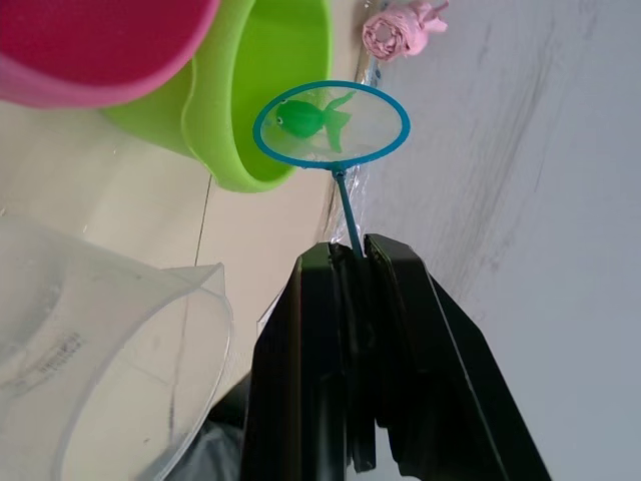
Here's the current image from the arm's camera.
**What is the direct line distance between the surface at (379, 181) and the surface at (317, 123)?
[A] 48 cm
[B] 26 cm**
[A] 48 cm

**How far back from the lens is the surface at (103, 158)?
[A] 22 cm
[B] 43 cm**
[A] 22 cm

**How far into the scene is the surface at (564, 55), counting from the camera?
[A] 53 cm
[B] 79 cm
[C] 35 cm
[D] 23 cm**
[A] 53 cm

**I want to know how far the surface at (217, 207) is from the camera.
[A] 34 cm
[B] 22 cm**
[A] 34 cm

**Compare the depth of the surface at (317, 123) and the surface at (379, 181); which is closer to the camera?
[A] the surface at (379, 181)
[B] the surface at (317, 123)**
[B] the surface at (317, 123)

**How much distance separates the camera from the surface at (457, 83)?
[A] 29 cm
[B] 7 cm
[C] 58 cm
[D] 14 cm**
[C] 58 cm

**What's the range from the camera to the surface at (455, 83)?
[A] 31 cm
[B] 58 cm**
[B] 58 cm

